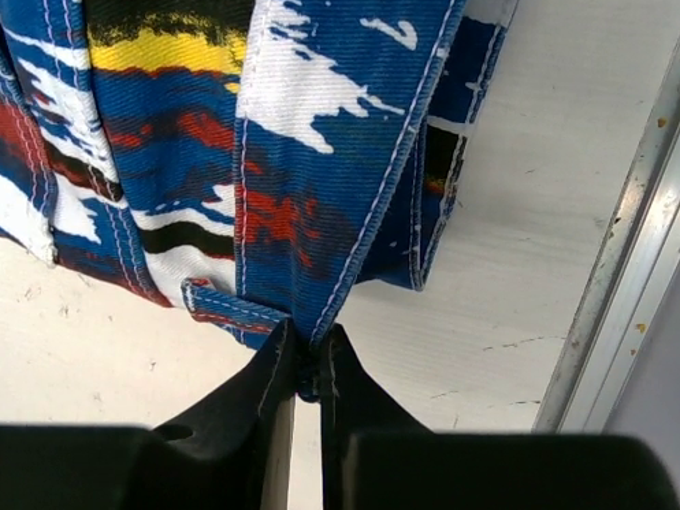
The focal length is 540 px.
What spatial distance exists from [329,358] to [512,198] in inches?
4.05

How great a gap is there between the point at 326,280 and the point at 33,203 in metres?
0.110

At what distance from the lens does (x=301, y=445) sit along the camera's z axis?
267mm

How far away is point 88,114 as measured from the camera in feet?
0.460

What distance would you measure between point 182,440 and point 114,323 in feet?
0.697

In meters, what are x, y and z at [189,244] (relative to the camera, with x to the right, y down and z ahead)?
(-0.045, -0.003, 0.160)

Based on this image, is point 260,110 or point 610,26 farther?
point 610,26

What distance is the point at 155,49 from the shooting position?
13.1 cm

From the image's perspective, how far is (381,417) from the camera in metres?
0.083

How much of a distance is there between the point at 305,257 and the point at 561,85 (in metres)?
0.100

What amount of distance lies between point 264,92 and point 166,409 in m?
0.214

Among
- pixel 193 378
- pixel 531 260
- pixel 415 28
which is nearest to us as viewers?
pixel 415 28

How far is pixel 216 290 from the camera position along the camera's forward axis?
0.160 metres

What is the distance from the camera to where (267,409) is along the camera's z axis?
8.7 centimetres

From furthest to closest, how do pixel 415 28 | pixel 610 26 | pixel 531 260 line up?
pixel 531 260 → pixel 610 26 → pixel 415 28

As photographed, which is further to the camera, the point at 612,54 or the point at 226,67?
the point at 612,54

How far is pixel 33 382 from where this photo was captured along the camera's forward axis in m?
0.297

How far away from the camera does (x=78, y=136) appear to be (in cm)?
14.7

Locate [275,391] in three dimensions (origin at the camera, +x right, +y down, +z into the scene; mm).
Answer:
(-12, 25, 96)

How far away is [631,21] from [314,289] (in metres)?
0.119

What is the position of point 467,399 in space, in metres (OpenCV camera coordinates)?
(0.055, 0.063, 0.230)

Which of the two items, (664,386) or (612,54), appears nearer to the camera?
(612,54)

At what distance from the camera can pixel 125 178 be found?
5.87 inches
